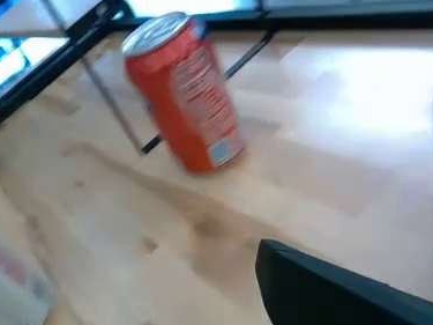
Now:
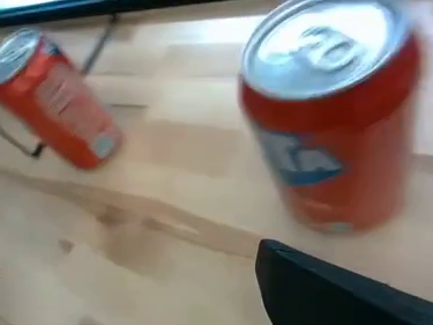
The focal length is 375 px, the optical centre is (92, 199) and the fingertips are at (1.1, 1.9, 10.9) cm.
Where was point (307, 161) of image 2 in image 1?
out of view
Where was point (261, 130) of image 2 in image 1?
out of view
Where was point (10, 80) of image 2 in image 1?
[148, 54]
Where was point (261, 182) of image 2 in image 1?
[416, 235]
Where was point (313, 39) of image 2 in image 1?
out of view
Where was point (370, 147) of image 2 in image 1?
out of view
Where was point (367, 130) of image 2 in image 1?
out of view
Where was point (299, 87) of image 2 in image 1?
out of view
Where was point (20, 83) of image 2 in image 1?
[156, 60]
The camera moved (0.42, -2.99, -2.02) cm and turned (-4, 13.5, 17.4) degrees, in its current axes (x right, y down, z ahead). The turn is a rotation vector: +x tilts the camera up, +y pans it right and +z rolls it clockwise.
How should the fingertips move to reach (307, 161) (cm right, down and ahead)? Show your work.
Match in image 1: out of view, so can't triangulate
Estimated depth ≈ 15.4 cm
Right of the camera = (x - centre x) · depth / focal length = (307 - 92) · 15.4 / 375 = 8.8 cm
Down from the camera = (y - centre y) · depth / focal length = (161 - 199) · 15.4 / 375 = -1.6 cm
Offset = (right, down, depth) - fingertips = (8.8, -1.6, 15.4) - (1.1, 1.9, 10.9) = (7.7, -3.5, 4.5) cm
Between the fingers? no
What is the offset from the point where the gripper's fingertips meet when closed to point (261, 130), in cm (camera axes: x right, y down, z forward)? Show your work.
Match in image 1: out of view, so can't triangulate
Estimated depth ≈ 15.5 cm
Right of the camera = (x - centre x) · depth / focal length = (261 - 92) · 15.5 / 375 = 7.0 cm
Down from the camera = (y - centre y) · depth / focal length = (130 - 199) · 15.5 / 375 = -2.9 cm
Offset = (right, down, depth) - fingertips = (7.0, -2.9, 15.5) - (1.1, 1.9, 10.9) = (5.9, -4.8, 4.6) cm
Between the fingers? no
